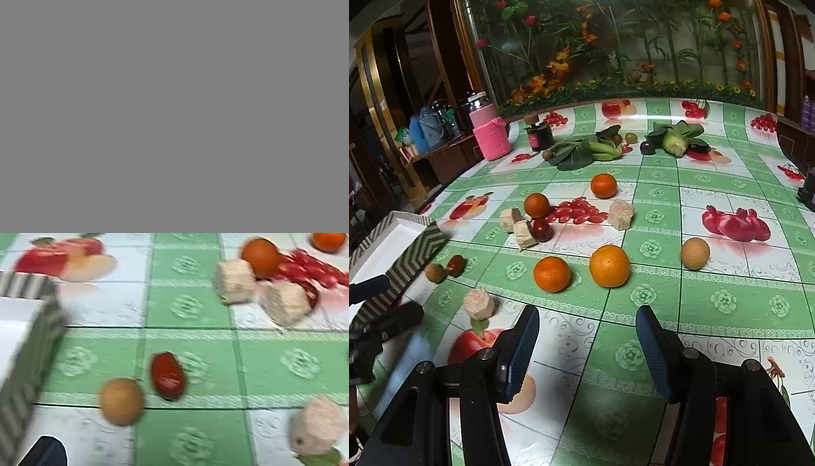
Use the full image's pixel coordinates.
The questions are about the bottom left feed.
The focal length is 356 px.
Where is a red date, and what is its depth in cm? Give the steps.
Location: (168, 375)
Opposite edges: (164, 352), (173, 401)
Span in pixels = √((173 − 164)² + (401 − 352)²) = 50 px
True span ≈ 2.7 cm
Distance = focal length × true span / span in pixels = 356 × 2.7 / 50 = 19.2 cm
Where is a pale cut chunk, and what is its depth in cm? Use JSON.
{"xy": [318, 425], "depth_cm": 15.9}
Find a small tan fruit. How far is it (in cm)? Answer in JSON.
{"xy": [122, 401], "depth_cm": 16.3}
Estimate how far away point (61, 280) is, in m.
0.25
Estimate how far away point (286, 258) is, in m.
0.29
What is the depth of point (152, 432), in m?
0.17
